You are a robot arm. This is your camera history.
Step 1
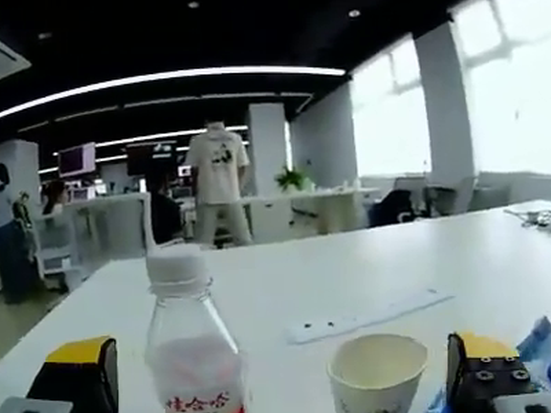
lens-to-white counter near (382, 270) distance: 23 inches.
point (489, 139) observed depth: 84 inches.
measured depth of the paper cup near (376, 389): 6 inches.
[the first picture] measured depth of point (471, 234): 30 inches.
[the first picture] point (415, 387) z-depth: 6 inches.
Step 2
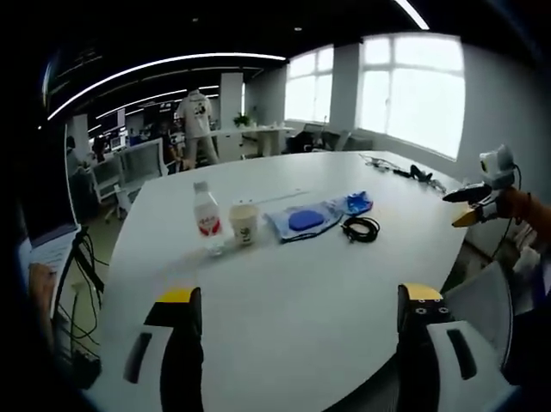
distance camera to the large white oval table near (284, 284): 13 inches.
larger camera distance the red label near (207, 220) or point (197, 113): Point (197, 113).
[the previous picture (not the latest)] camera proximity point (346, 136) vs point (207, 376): Point (207, 376).
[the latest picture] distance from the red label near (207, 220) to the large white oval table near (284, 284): 8 inches.
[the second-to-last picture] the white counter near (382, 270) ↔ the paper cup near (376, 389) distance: 18 inches.
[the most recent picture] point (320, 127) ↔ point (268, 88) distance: 125 inches.
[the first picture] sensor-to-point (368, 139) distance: 163 inches.
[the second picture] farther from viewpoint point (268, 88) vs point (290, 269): Point (268, 88).
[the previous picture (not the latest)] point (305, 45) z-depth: 145 inches.
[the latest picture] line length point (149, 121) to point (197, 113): 44 inches.
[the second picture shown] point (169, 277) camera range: 12 inches.
